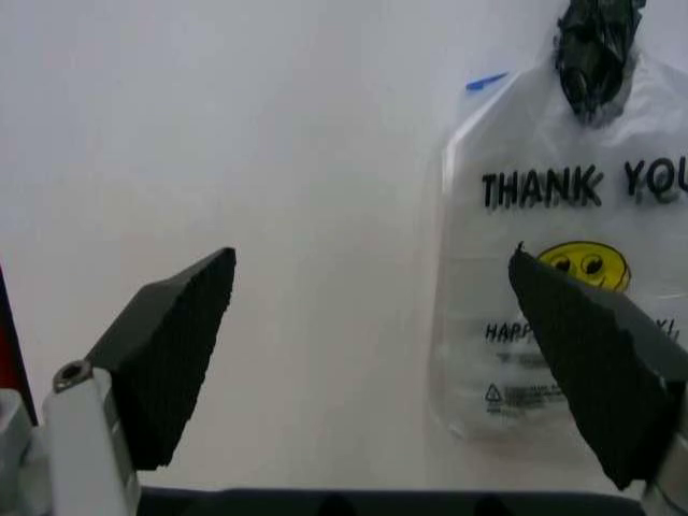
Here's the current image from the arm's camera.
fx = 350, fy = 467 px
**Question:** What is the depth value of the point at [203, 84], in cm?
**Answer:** About 43.6 cm.

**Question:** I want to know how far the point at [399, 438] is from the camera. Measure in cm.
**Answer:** 54.1 cm from the camera.

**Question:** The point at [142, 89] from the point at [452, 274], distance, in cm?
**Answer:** Best guess: 43.2 cm.

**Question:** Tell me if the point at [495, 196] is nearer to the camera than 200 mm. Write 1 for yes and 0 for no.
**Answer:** 0

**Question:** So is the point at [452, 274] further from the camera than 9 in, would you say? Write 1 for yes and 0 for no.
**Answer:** 1

